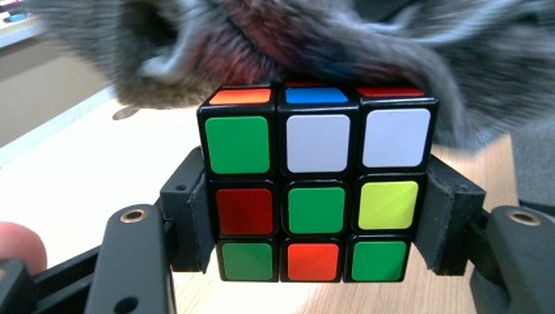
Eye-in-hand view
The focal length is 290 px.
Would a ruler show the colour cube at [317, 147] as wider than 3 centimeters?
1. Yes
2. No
1

